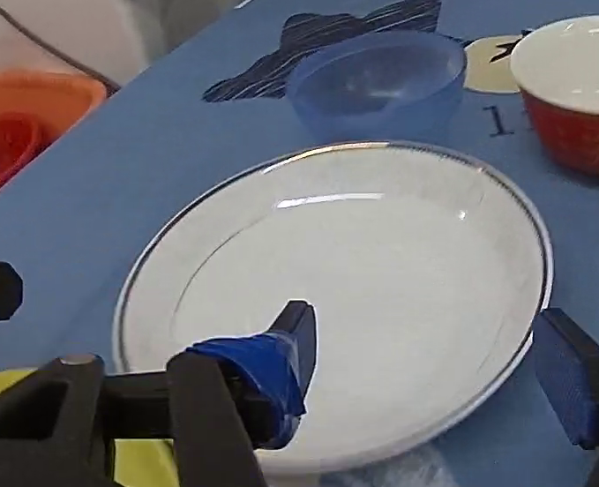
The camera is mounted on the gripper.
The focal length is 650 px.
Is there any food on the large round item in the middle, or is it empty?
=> It is empty.
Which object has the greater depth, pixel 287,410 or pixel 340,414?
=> pixel 340,414
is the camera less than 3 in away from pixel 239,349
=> nope
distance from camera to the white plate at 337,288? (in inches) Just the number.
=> 10.9
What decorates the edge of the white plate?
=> A thin, dark, shiny rim line
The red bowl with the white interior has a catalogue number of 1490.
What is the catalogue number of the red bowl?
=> The red bowl's catalogue number is 1490.
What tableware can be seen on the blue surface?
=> A plate, a translucent blue bowl, and a red bowl with a white inside
